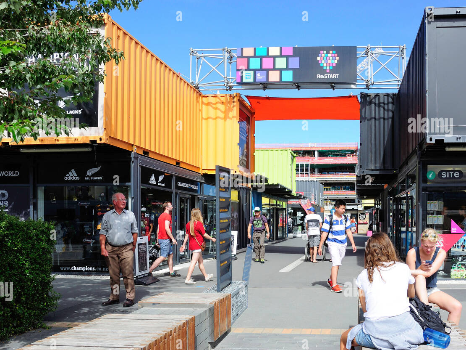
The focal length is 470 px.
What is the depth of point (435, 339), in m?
3.70
